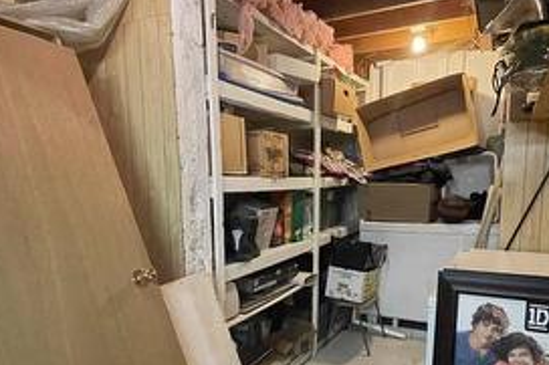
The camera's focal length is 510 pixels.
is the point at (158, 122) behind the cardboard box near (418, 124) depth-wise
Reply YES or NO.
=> NO.
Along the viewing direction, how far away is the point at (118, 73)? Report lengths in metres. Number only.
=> 1.668
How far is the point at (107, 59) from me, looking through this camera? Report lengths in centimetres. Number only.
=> 167.0
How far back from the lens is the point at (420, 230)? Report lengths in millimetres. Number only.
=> 2843
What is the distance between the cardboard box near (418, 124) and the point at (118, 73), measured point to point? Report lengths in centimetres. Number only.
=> 175.0
